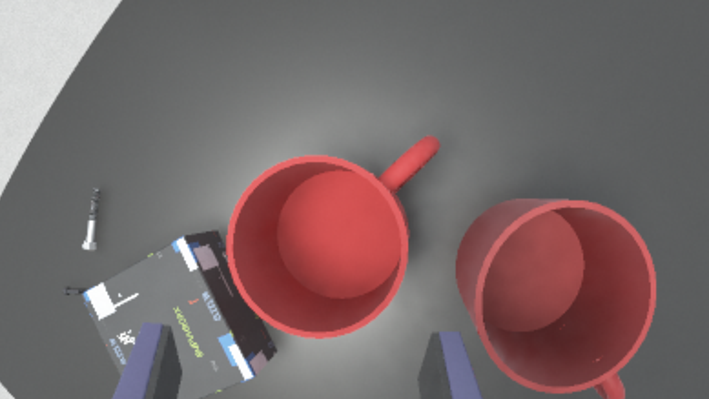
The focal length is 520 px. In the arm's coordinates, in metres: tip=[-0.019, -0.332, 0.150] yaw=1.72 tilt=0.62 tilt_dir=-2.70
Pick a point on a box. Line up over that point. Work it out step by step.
Box: at (194, 312)
Where the gripper would land if lowered straight down: (367, 260)
Offset right in the picture ≈ -0.094 m
Offset up in the picture ≈ -0.029 m
Picture right, in the arm's axes = (cos(yaw), sin(yaw)) = (cos(1.72), sin(1.72)) = (-0.149, 0.989)
Picture up, in the arm's axes = (-sin(yaw), cos(yaw)) = (-0.989, -0.149)
Move = offset right × picture right + offset up × picture up = -0.094 × (-0.149, 0.989) + (-0.029) × (-0.989, -0.149) = (0.043, -0.089) m
Goal = tip + move = (-0.019, -0.332) + (0.043, -0.089) = (0.024, -0.421) m
Length of the move = √(0.043² + (-0.089)²) = 0.099 m
Lined up to begin with (within 0.02 m)? 0.099 ≥ 0.02, so no
